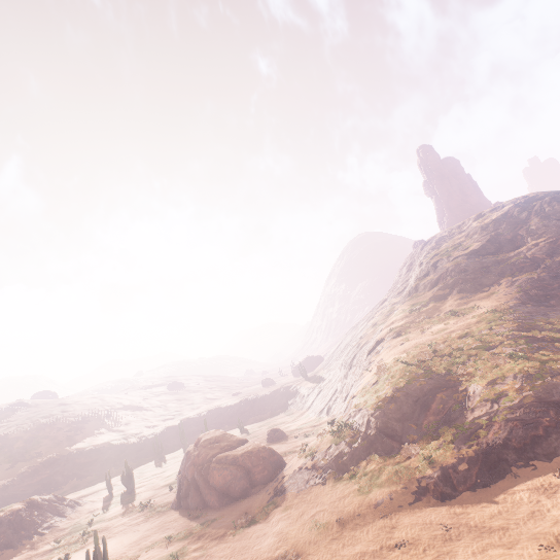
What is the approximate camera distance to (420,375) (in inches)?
1071

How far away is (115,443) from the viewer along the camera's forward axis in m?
65.1

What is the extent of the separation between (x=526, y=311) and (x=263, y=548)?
1245 inches

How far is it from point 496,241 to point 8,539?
230 feet

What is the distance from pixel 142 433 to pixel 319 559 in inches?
2492

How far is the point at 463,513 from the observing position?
16512 millimetres

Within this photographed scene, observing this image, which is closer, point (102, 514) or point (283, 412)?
point (102, 514)

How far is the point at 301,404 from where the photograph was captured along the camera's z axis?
2504 inches

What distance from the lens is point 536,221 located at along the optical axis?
49212mm

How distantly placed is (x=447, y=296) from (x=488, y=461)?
1166 inches

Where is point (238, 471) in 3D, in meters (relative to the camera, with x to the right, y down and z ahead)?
(-3.40, 15.73, 27.87)

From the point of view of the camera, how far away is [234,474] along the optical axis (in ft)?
91.6

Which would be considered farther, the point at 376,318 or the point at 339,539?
the point at 376,318

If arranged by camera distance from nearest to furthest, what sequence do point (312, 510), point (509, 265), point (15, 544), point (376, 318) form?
point (312, 510) → point (15, 544) → point (509, 265) → point (376, 318)

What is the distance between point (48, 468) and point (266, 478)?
5358 cm

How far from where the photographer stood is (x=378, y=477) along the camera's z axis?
68.4 ft

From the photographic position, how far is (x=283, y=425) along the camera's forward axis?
54107 mm

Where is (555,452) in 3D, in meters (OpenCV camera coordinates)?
(14.67, 9.15, 17.89)

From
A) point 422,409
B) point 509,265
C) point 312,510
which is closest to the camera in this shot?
point 312,510

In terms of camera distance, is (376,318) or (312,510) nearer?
(312,510)

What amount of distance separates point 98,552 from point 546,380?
30.3m

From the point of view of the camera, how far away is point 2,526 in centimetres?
3483

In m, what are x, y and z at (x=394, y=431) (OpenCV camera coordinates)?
(8.04, 10.59, 23.51)
